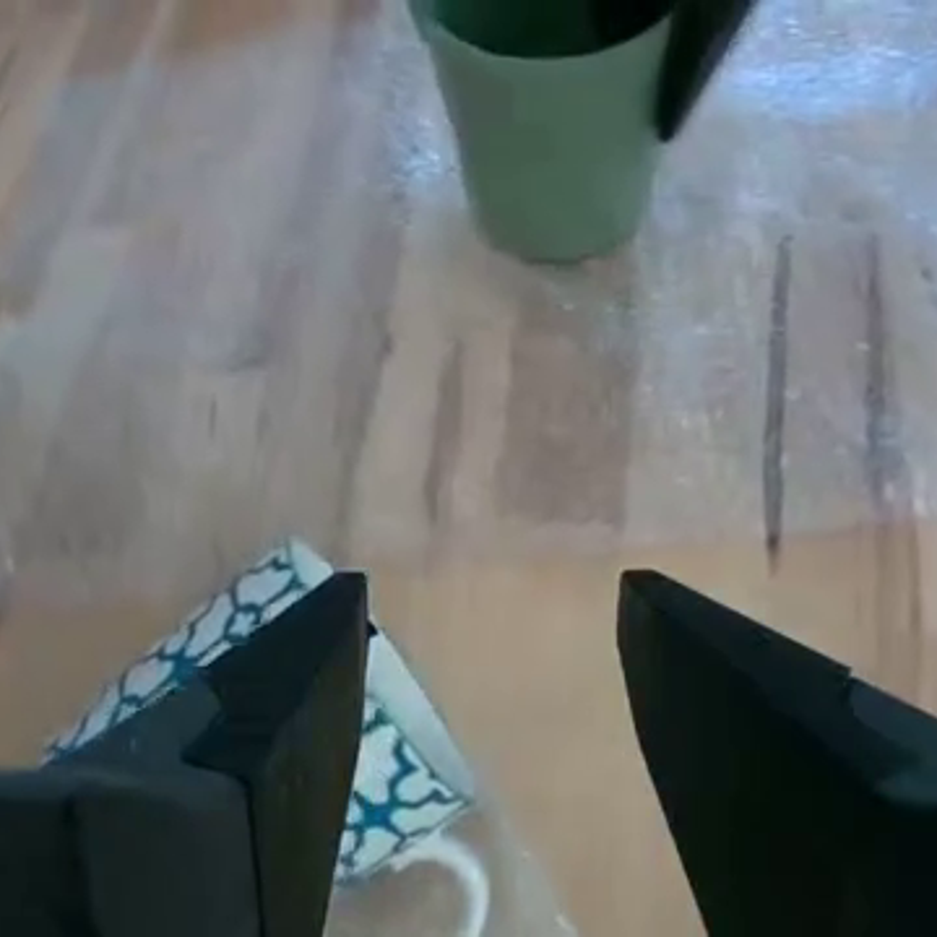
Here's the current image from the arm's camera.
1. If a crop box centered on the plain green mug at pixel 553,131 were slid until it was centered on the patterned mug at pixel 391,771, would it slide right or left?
Left
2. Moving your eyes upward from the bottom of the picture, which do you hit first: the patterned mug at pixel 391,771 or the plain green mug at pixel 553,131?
The patterned mug
